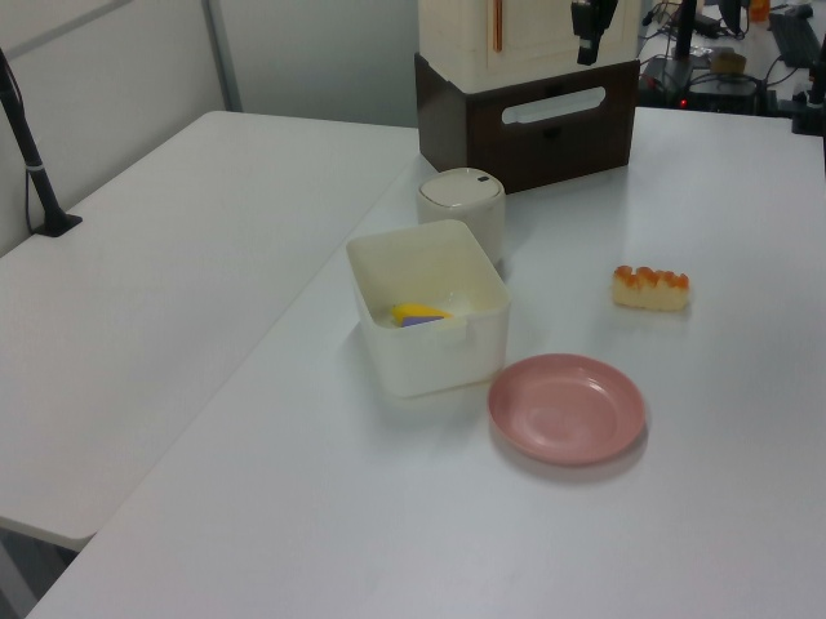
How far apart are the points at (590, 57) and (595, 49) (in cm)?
1.9
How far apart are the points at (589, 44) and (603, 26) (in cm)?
3.6
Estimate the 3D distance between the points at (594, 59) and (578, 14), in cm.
9.8
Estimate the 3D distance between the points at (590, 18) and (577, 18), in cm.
1.7
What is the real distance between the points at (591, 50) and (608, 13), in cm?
5.4
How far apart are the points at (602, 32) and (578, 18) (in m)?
0.068
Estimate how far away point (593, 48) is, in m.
1.122
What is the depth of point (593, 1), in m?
1.070
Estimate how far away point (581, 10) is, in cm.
105.7
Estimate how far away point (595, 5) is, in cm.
107.7
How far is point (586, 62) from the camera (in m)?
1.131
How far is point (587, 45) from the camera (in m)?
1.118
